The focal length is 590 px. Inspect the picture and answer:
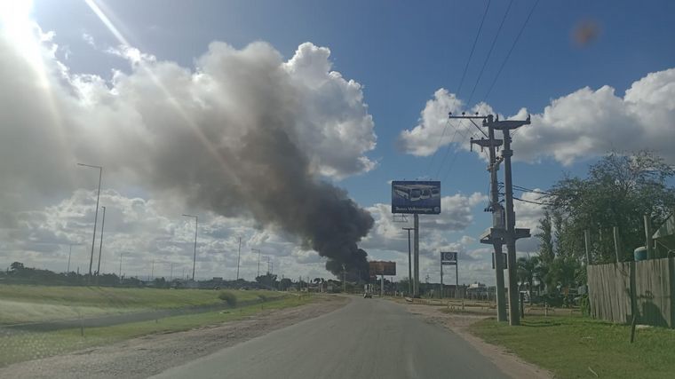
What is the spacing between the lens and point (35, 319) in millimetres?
26875

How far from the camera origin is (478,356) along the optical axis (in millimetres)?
15875

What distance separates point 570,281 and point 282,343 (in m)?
39.5

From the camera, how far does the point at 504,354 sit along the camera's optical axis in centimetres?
1683

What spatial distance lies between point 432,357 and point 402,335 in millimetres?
7095

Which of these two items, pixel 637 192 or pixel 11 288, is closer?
pixel 637 192

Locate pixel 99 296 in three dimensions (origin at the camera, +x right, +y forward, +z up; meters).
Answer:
(-17.61, 43.81, -7.90)

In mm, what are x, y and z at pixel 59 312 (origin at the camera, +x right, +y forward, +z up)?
(-14223, 30297, -6327)

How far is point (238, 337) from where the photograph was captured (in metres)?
20.8

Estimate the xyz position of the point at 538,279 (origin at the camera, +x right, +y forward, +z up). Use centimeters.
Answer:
(1916, 5631, -854)

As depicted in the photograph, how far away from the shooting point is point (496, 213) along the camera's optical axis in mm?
28469

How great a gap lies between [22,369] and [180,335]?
9651 millimetres

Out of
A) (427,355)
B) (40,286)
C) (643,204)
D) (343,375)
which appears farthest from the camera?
(40,286)

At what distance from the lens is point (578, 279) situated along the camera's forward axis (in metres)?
38.7

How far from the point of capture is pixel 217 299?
61.6 meters

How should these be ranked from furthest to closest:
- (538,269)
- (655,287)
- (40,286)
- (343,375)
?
(538,269) > (40,286) > (655,287) > (343,375)

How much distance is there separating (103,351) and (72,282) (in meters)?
49.4

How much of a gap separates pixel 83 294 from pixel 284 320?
64.6 feet

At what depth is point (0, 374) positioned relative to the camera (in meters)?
12.2

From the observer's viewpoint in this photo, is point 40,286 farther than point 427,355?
Yes

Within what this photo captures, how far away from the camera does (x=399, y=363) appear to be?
537 inches

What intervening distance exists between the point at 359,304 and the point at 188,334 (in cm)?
3638

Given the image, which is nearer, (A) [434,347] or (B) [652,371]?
(B) [652,371]
